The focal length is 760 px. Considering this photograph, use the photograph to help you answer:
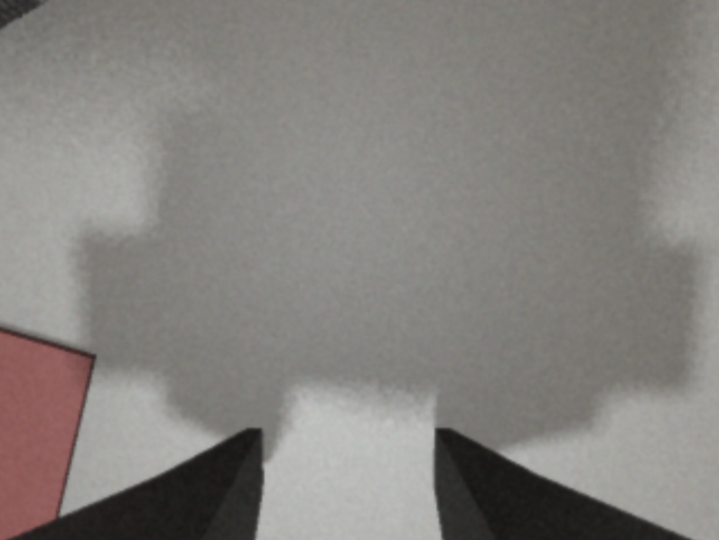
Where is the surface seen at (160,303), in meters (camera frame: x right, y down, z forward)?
(-0.033, 0.006, 0.126)

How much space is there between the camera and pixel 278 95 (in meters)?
0.119

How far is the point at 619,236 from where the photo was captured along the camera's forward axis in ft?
0.400

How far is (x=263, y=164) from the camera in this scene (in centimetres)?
12.1

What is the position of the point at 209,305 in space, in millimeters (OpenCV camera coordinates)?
(-25, 6, 126)

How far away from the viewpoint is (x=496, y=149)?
0.120m

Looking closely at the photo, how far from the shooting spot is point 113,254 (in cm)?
12.5

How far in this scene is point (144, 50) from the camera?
4.66 inches

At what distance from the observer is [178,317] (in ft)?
0.416

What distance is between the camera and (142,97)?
12.0cm

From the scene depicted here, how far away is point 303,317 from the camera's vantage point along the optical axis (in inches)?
4.96
